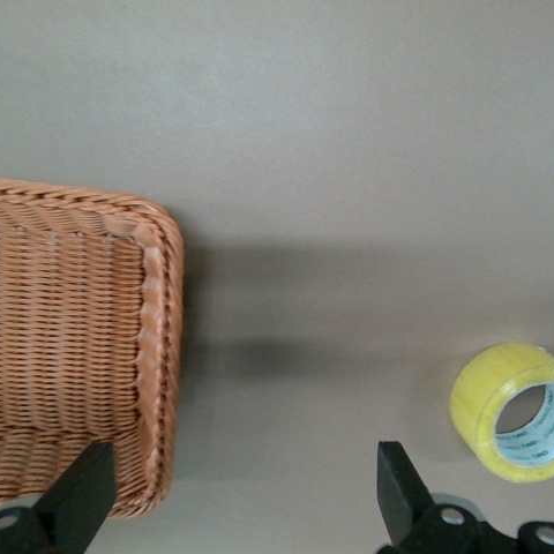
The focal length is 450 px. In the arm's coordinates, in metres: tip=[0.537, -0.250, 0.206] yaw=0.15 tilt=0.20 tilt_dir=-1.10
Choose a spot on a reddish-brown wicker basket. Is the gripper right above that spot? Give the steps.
Reddish-brown wicker basket: pixel (29, 347)
Where the gripper would land: (244, 289)
Gap right in the picture: about -0.173 m
Gap up in the picture: about -0.038 m
Picture right, in the arm's axes = (cos(yaw), sin(yaw)) = (cos(0.15), sin(0.15)) = (0.989, 0.149)
Picture up, in the arm's axes = (-sin(yaw), cos(yaw)) = (-0.149, 0.989)
Move = gap right * picture right + gap up * picture up = -0.173 * (0.989, 0.149) + (-0.038) * (-0.149, 0.989) = (-0.165, -0.063) m
Target = tip + move = (0.537, -0.250) + (-0.165, -0.063) = (0.372, -0.313) m
Distance to move = sqrt((-0.165)^2 + (-0.063)^2) = 0.177 m
Lined up (within 0.02 m)? 0.177 >= 0.02, so no
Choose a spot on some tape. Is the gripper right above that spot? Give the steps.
Tape: pixel (526, 411)
Where the gripper would land: (244, 289)
Gap right in the picture: about 0.258 m
Gap up in the picture: about -0.132 m
Picture right, in the arm's axes = (cos(yaw), sin(yaw)) = (cos(0.15), sin(0.15)) = (0.989, 0.149)
Picture up, in the arm's axes = (-sin(yaw), cos(yaw)) = (-0.149, 0.989)
Move = gap right * picture right + gap up * picture up = 0.258 * (0.989, 0.149) + (-0.132) * (-0.149, 0.989) = (0.275, -0.092) m
Target = tip + move = (0.537, -0.250) + (0.275, -0.092) = (0.812, -0.342) m
Distance to move = sqrt(0.275^2 + (-0.092)^2) = 0.290 m
Lined up (within 0.02 m)? 0.290 >= 0.02, so no
